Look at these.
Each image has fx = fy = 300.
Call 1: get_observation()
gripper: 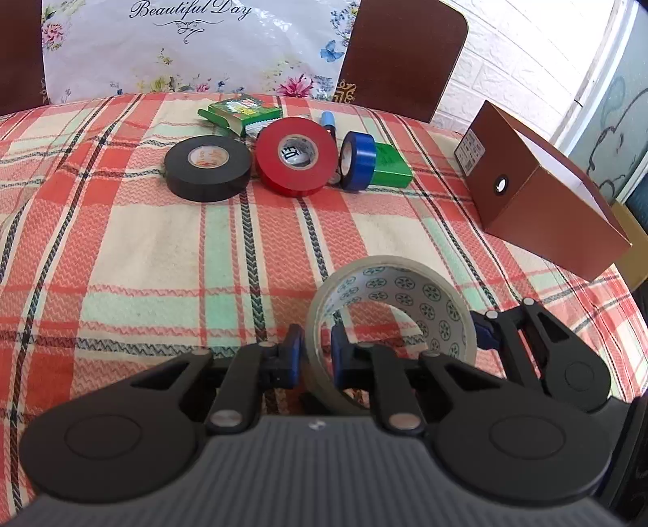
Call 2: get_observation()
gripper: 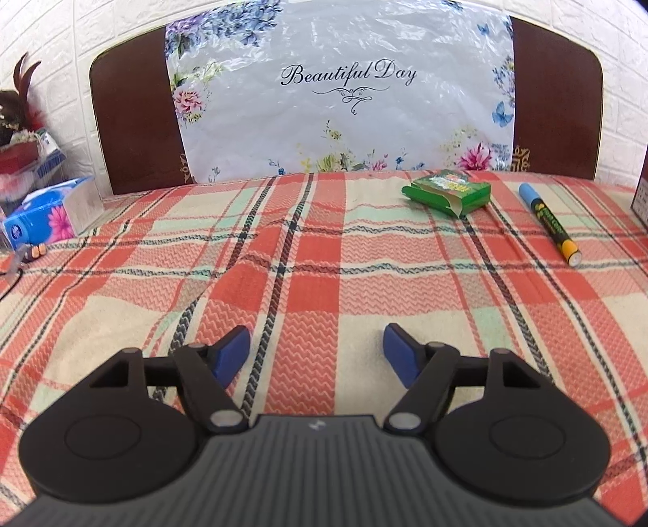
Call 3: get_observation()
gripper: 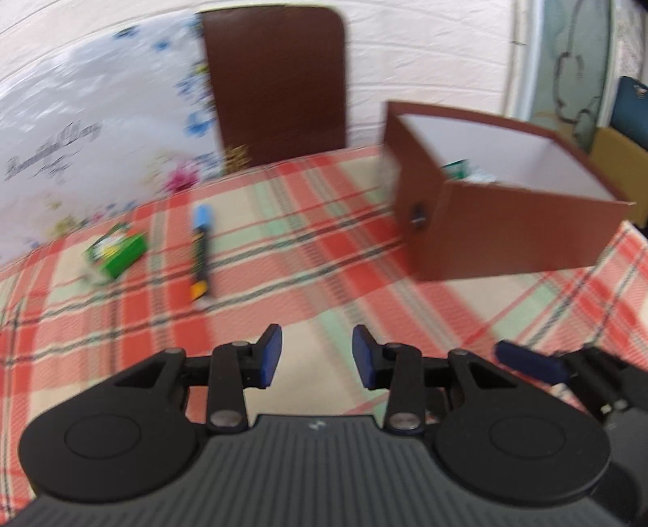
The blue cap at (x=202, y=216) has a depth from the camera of 12.0 in.
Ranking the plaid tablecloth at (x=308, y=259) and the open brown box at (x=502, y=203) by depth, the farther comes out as the plaid tablecloth.
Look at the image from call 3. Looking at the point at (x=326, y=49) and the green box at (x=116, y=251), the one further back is the point at (x=326, y=49).
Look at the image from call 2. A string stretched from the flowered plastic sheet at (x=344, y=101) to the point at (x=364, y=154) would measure 2.9 in.
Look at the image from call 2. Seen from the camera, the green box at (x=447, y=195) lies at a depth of 9.5 in.
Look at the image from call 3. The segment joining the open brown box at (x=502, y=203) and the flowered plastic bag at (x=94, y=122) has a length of 17.6 in.
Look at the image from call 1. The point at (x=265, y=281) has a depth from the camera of 7.4 in.
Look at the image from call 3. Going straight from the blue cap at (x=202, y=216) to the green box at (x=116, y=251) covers 3.9 in.
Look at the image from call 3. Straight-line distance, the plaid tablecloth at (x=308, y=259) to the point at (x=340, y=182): 5.4 in.
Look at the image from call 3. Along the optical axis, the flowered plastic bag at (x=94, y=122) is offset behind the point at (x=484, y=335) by 2.6 in.
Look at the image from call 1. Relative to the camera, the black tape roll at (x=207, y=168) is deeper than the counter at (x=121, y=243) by 1.8 in.
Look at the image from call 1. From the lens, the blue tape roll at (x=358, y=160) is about 9.9 in away.
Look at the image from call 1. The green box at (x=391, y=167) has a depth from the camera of 11.8 in.
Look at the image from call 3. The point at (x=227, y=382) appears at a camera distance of 3.0 in.
